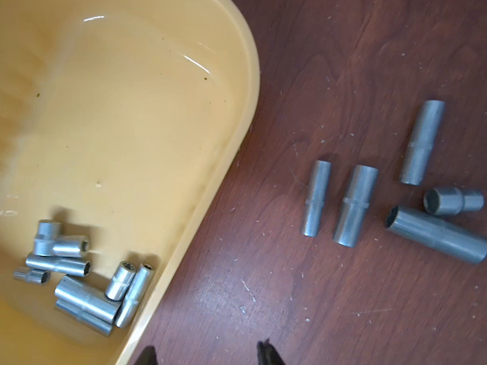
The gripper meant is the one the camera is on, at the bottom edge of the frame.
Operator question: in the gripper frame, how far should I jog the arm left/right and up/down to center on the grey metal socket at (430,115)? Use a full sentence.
Aligning the claw with the grey metal socket at (430,115) in the tool frame takes 12.1 centimeters right and 6.4 centimeters up.
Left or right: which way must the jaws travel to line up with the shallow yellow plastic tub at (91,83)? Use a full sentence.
To line up with the shallow yellow plastic tub at (91,83), the gripper must shift left.
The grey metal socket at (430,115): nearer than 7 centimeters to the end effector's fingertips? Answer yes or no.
No.
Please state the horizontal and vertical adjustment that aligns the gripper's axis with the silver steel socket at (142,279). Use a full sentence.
The alignment correction needed for the silver steel socket at (142,279) in the gripper's own frame is 5.6 centimeters left and 5.0 centimeters down.
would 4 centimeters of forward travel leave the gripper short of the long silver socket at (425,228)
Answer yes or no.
Yes.
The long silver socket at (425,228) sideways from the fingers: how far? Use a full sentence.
The lateral offset of the long silver socket at (425,228) from the gripper fingertips is 11.9 centimeters right.
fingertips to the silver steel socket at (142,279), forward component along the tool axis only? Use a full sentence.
To be level with the silver steel socket at (142,279), the gripper must still advance 10.2 centimeters.
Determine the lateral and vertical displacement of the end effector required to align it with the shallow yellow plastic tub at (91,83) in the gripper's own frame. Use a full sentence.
The alignment correction needed for the shallow yellow plastic tub at (91,83) in gripper coordinates is 9.9 centimeters left and 7.6 centimeters up.
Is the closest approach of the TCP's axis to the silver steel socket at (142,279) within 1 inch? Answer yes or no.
No.
